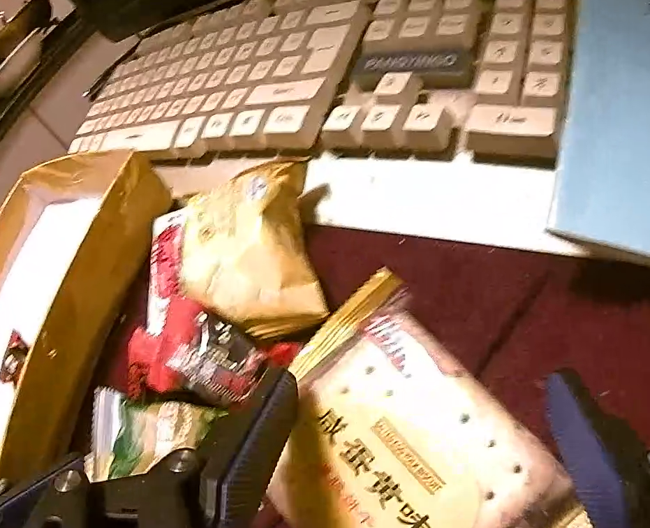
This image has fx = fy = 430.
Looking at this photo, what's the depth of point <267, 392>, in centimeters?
10.5

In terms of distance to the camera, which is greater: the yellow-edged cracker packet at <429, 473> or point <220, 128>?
point <220, 128>

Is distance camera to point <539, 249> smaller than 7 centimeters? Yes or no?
No

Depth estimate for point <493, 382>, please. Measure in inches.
4.5

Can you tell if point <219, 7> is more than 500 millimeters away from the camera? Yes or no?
No

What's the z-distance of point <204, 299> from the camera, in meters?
0.153

